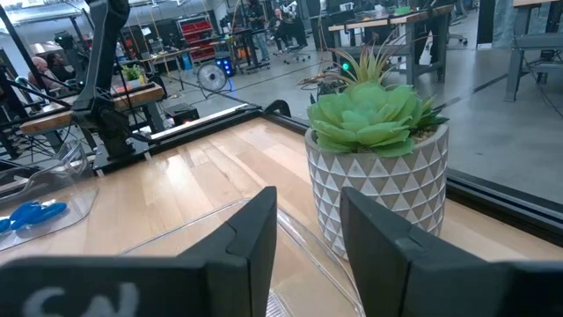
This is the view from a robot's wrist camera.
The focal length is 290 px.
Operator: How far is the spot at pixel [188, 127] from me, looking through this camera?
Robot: Approximately 80.1 cm
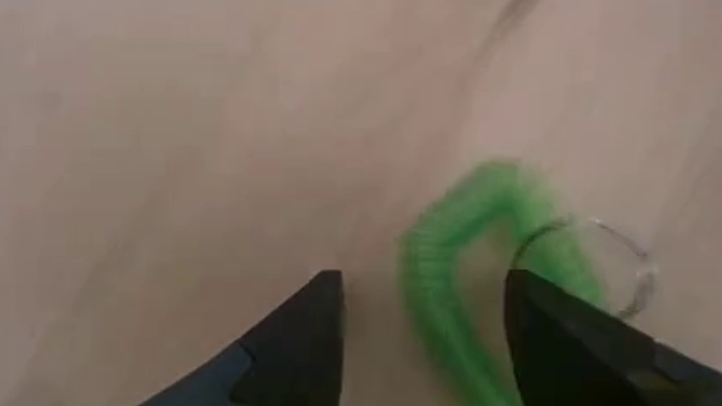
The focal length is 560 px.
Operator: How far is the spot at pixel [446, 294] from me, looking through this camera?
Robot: Approximately 10.8 cm
